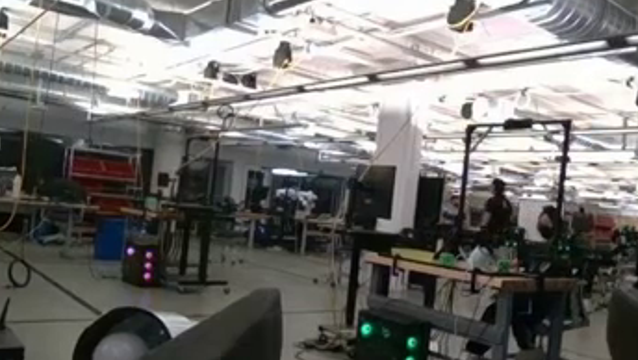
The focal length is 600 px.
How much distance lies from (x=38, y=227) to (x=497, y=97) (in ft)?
13.824

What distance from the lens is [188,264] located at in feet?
18.363

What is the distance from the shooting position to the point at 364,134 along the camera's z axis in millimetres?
5895

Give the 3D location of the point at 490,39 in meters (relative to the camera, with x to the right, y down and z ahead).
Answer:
(1.482, -1.205, 5.110)

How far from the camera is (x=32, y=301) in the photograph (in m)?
4.557

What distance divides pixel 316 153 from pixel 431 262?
8.688 feet

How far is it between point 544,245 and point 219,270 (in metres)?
3.323

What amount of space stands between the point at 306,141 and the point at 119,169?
1.734 metres

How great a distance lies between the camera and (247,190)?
19.408 ft

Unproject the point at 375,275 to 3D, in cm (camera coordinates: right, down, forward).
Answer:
(37.7, 62.5, 390.5)

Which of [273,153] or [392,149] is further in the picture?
[273,153]

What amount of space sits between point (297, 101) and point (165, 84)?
1240mm

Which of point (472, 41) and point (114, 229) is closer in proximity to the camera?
point (472, 41)

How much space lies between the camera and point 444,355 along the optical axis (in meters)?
3.797

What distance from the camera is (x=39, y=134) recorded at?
218.95 inches

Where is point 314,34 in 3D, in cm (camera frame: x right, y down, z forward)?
(-2.2, -132.1, 562.4)

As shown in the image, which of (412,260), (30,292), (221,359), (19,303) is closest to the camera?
(221,359)

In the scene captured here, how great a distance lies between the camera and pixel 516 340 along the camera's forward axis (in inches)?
139.96

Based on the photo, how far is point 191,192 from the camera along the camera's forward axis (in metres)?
5.824

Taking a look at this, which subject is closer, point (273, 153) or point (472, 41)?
point (472, 41)

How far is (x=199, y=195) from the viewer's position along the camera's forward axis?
5.815 m

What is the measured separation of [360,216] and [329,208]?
1.227 metres

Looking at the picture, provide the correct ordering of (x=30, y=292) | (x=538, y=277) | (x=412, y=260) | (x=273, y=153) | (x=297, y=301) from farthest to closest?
1. (x=273, y=153)
2. (x=297, y=301)
3. (x=30, y=292)
4. (x=412, y=260)
5. (x=538, y=277)
